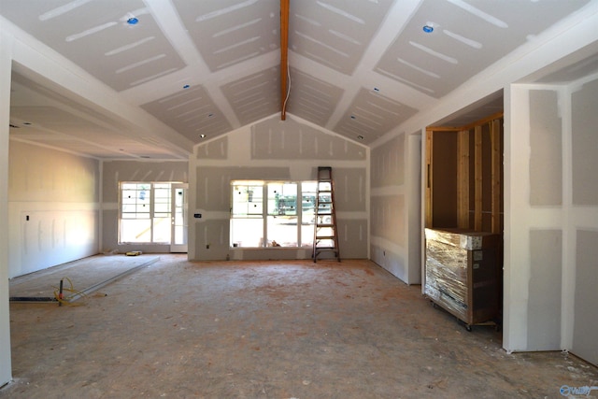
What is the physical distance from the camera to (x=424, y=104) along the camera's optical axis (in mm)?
4211

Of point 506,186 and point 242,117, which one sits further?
point 242,117

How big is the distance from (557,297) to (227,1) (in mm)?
4016

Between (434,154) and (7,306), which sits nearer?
(7,306)

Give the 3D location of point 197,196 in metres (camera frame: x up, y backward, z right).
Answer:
(0.06, -7.19, -2.31)

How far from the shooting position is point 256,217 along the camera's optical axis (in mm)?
7387

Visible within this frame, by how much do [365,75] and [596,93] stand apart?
7.41ft

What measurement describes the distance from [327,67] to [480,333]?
3663 mm

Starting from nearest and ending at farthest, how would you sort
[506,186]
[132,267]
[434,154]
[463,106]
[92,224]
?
[506,186]
[463,106]
[434,154]
[132,267]
[92,224]

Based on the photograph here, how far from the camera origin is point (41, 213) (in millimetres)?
6195

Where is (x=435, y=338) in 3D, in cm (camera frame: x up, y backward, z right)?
(-140, -318, 138)

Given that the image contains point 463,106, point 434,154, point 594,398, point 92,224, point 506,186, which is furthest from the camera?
point 92,224

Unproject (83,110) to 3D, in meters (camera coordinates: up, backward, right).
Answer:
(1.06, -3.75, -2.56)

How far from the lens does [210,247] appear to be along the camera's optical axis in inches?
285

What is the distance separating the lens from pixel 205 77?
415cm

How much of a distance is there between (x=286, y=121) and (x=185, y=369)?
18.7 feet

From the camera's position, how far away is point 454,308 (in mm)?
3533

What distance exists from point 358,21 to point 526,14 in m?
1.37

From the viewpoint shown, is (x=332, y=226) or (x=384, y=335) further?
(x=332, y=226)

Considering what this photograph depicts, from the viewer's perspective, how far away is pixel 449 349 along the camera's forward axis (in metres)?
2.94

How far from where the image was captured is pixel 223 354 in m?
2.85

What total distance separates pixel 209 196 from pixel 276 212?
156 centimetres

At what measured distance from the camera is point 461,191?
14.8ft
